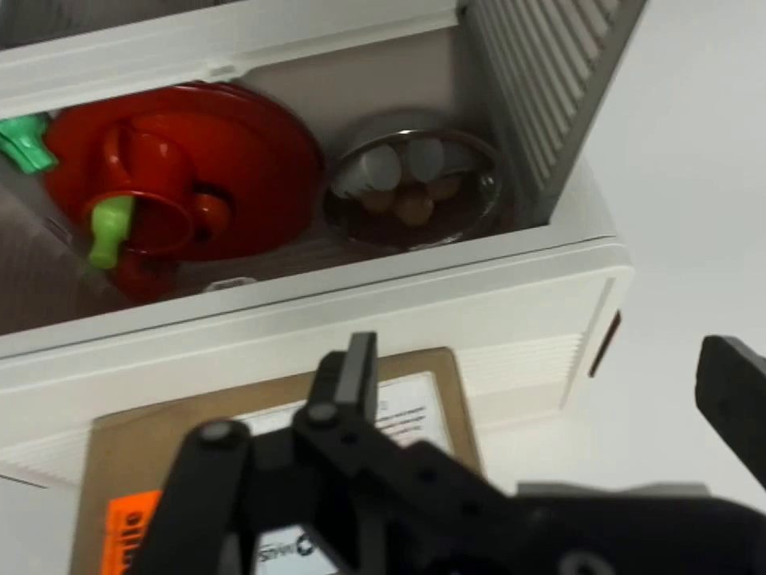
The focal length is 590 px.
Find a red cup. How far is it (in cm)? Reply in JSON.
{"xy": [157, 172], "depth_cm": 50.9}
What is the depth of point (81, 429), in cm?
40.3
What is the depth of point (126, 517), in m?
0.357
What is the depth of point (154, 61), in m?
0.439
